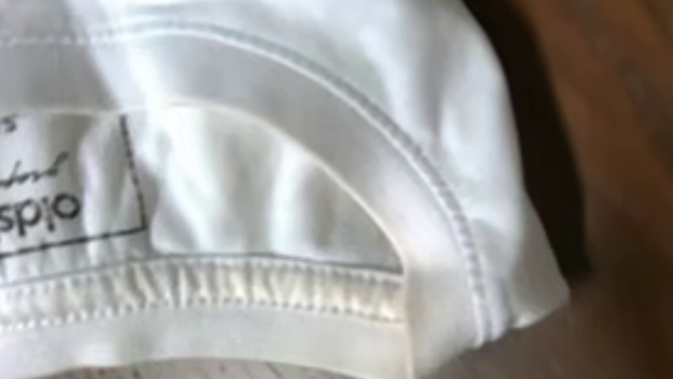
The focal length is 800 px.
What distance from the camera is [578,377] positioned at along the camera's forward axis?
16.3cm

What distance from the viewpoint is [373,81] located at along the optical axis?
151mm

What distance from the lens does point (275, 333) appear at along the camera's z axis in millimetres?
164

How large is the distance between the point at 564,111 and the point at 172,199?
8.3 cm

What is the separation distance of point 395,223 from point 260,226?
0.092 ft

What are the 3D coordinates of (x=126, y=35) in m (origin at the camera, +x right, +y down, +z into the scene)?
(-0.041, -0.031, 0.169)

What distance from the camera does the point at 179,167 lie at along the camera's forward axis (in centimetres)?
16.6

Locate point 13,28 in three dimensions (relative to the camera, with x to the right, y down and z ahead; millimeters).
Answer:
(-65, -33, 177)

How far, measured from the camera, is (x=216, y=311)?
166mm

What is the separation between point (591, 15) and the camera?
16.4 cm

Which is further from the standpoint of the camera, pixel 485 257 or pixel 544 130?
pixel 544 130

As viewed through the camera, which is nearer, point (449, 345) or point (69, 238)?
point (449, 345)

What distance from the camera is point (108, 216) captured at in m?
0.169

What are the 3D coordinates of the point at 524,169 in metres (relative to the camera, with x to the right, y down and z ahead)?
(0.041, -0.004, 0.168)

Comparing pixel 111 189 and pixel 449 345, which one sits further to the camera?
pixel 111 189

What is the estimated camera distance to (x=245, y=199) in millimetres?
163

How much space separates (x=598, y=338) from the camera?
0.531 ft

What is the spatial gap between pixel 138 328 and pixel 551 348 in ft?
0.282

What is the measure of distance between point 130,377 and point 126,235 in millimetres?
48
